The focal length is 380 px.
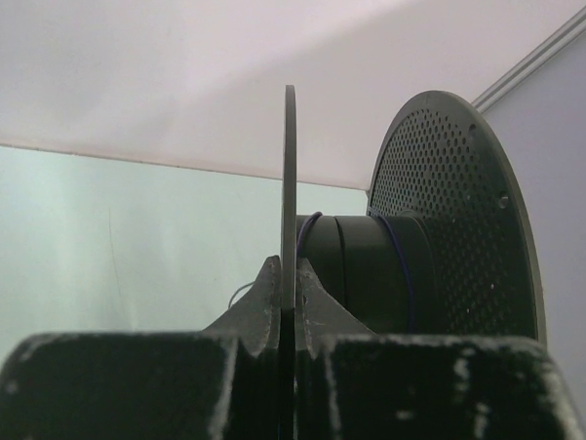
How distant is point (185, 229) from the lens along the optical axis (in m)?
0.674

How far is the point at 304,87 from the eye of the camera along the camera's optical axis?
67.3 cm

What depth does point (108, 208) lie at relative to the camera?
2.003ft

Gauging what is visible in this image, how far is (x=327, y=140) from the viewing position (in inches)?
32.92

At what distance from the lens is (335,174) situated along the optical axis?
977 millimetres

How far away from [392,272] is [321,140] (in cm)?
69.5

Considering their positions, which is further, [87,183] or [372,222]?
[87,183]

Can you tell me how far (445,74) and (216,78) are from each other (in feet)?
1.539

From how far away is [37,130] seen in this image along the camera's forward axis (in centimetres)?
57.3

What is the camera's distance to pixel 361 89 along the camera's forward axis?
0.727 meters

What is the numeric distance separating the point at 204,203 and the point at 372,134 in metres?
0.414

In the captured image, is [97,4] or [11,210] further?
[11,210]

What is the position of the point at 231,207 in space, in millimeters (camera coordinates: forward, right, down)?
(765, -123, -27)

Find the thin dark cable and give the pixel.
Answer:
[305, 229]

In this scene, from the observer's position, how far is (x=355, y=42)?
622mm

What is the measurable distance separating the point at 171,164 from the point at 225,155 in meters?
0.108

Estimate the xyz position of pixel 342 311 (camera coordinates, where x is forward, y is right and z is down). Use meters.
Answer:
(0.093, 0.012, 0.022)

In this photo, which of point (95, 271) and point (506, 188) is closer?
point (506, 188)
